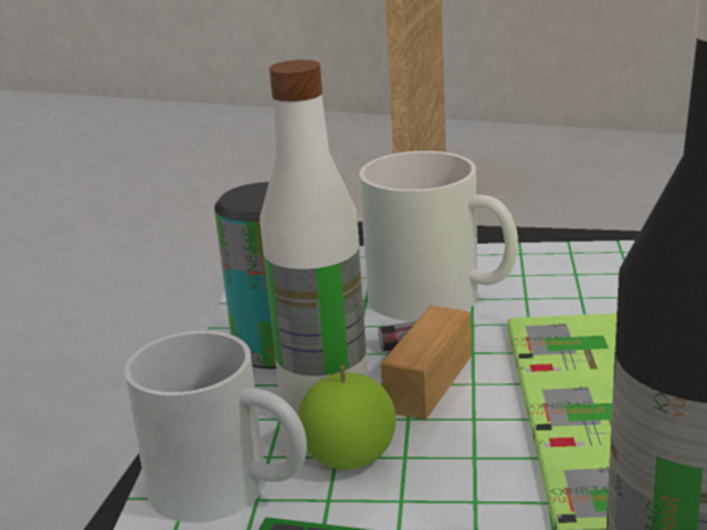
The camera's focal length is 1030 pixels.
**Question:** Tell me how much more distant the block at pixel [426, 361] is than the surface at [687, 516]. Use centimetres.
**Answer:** 23.7

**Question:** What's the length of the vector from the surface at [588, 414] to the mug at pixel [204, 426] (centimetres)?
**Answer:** 24.2

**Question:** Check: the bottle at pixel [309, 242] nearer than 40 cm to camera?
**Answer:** No

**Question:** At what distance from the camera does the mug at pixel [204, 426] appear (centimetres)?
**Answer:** 56.2

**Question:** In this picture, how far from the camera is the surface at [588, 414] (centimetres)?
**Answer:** 64.3

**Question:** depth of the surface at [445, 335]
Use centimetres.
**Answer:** 68.9

